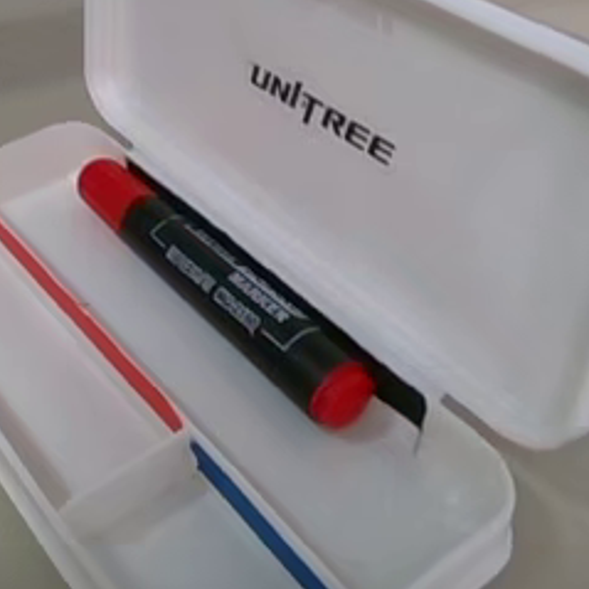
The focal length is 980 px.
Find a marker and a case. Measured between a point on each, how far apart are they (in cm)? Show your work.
Marker: pixel (237, 294), depth ≈ 25.5 cm
Case: pixel (425, 154), depth ≈ 22.2 cm
Offset across the image ≈ 5.5 cm
Depth offset = 25.5 − 22.2 = 3.3 cm
Straight-line distance = √(offset across the image² + depth offset²) = √(5.5² + 3.3²) = 6.4 cm
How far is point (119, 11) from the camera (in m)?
0.31
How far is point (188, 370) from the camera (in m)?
0.26
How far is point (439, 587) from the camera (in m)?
0.19
